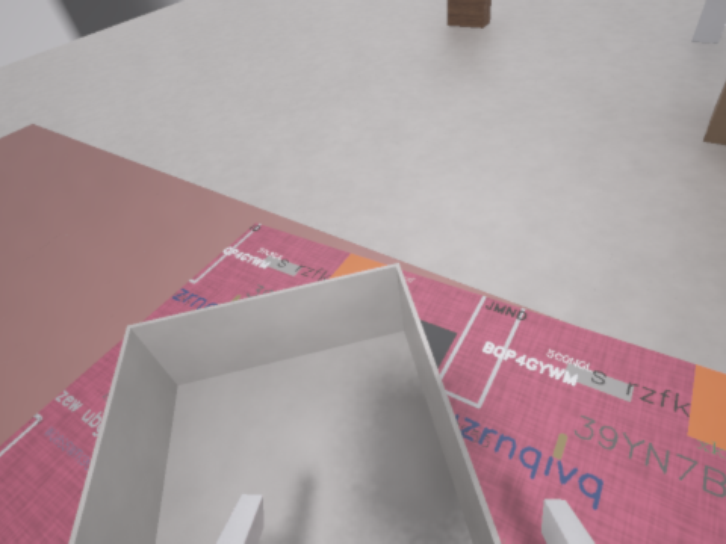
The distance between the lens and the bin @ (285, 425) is 35.6 centimeters.
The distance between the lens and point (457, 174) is 165.0 centimeters.
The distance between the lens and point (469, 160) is 170.6 centimeters.
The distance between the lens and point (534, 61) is 230.9 centimeters.
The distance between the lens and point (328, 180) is 174.3 centimeters.
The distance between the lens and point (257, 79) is 265.7 centimeters.
